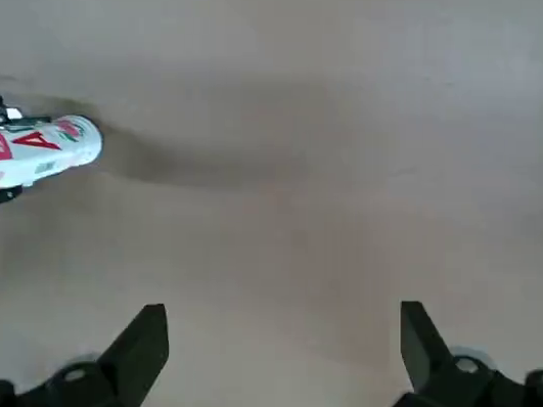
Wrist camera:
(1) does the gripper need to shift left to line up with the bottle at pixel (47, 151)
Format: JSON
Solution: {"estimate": true}
